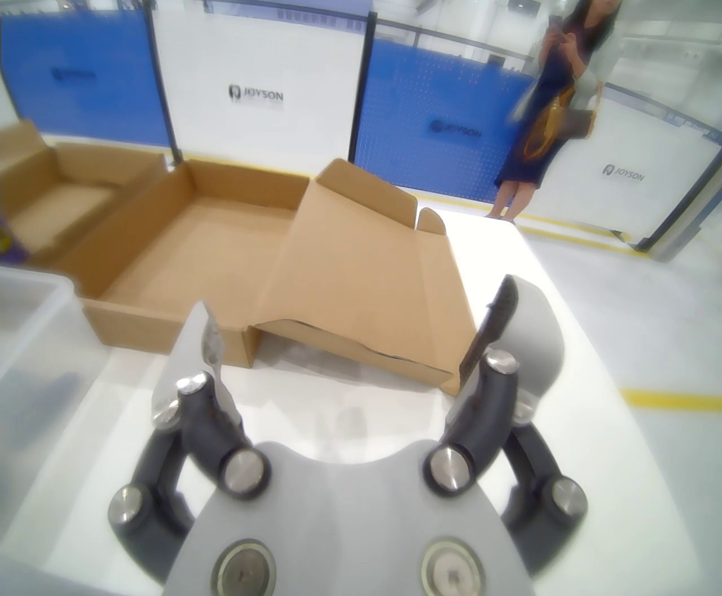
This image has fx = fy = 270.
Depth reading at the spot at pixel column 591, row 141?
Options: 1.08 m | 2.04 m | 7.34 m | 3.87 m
2.04 m
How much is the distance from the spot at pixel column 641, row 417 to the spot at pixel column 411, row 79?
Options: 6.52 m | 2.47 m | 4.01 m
2.47 m
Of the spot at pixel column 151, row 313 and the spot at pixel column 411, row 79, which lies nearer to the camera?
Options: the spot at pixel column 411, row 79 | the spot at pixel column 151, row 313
the spot at pixel column 151, row 313
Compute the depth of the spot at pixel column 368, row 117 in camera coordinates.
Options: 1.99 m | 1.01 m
1.99 m
